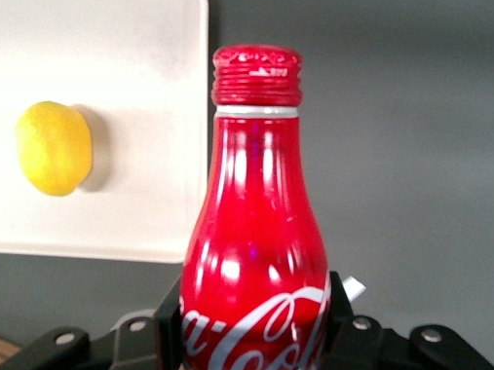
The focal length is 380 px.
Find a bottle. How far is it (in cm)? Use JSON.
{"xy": [255, 281], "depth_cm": 10.3}
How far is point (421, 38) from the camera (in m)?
0.319
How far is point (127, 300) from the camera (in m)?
0.382
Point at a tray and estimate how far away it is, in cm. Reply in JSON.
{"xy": [101, 36], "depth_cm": 32.2}
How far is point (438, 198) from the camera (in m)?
0.350
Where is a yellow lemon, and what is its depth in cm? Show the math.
Location: (54, 140)
Endpoints: (50, 102), (58, 195)
Size in pixels = √((58 - 50)² + (195 - 102)²) = 93 px
Actual size ≈ 7.8 cm
Distance = focal length × actual size / size in pixels = 380 × 7.8 / 93 = 31.9 cm
